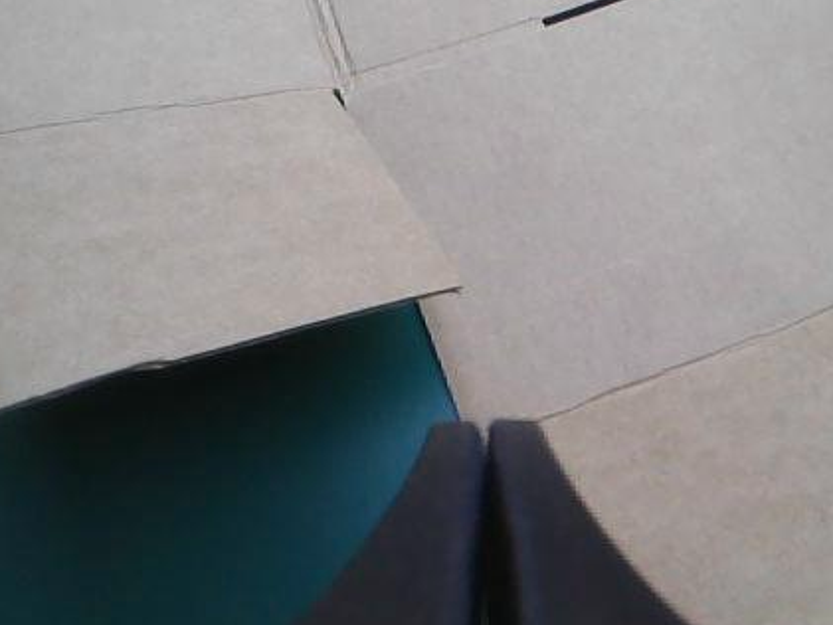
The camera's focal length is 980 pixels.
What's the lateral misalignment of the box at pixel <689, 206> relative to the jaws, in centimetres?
Right: 4.9 centimetres.

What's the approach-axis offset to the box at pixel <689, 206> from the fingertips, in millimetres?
Approx. 122 millimetres.

